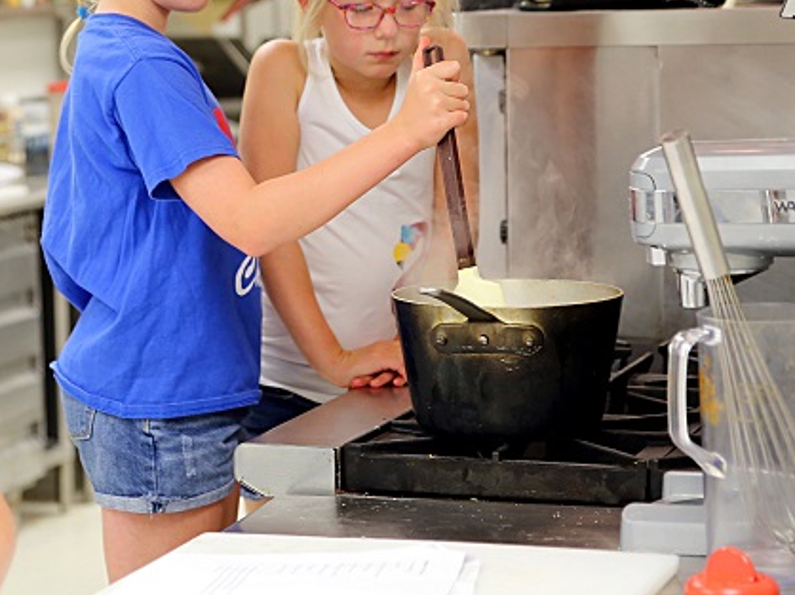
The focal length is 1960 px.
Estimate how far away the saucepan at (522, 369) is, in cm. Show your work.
Opposite edges: (399, 339), (617, 339)
True size ≈ 19.9 cm
Apparent size = 617 - 399 = 218 px
Depth = focal length · true size / apparent size = 1960 · 19.9 / 218 = 178.9 cm
